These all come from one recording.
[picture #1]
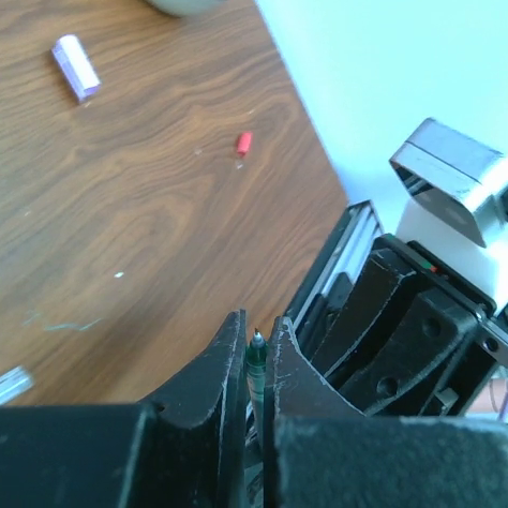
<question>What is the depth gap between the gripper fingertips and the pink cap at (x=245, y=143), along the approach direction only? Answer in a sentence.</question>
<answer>The remaining forward travel before the fingers are even with the pink cap at (x=245, y=143) is 13 inches.</answer>
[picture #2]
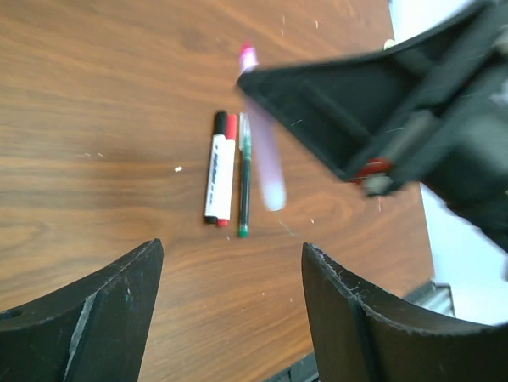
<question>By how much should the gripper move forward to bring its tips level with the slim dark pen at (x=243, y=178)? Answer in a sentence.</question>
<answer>In the pointing direction, the distance still to close between the jaws and the slim dark pen at (x=243, y=178) is 7 inches.</answer>
